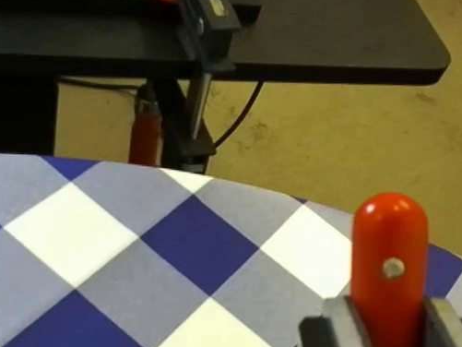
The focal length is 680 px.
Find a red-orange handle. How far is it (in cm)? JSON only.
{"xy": [389, 251], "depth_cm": 16.1}
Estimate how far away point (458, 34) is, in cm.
206.1
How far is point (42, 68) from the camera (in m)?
0.356
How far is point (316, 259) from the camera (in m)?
0.340
